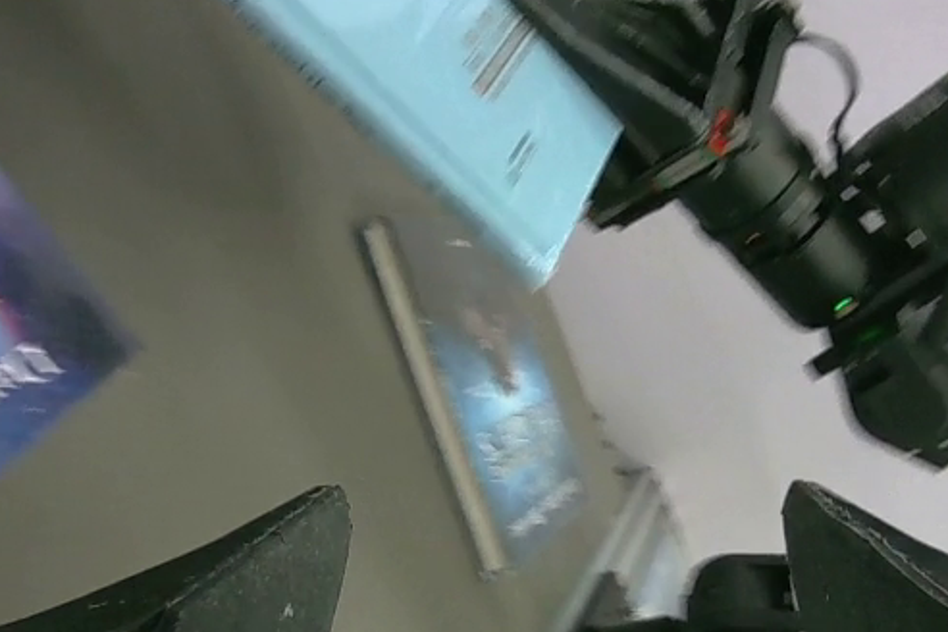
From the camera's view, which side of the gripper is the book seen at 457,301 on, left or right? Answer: Left
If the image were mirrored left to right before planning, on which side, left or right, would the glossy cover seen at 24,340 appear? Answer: Right
